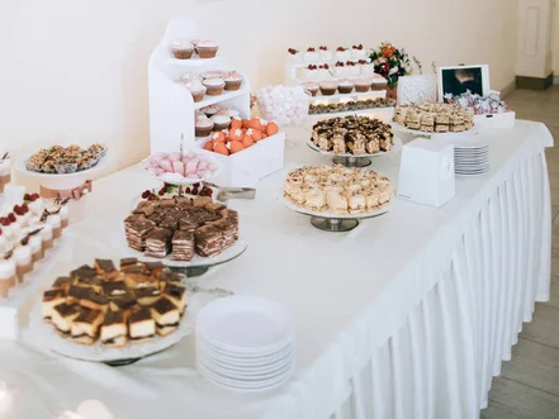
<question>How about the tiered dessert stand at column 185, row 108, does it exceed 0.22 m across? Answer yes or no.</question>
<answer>Yes.</answer>
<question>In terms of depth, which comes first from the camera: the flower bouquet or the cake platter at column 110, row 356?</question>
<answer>The cake platter is in front.</answer>
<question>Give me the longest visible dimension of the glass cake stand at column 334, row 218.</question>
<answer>around 0.27 m</answer>
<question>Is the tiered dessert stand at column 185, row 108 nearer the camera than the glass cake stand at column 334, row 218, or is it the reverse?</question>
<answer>The glass cake stand, by the look of it.</answer>
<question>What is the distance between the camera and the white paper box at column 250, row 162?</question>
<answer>I'd say 3.03 m.</answer>
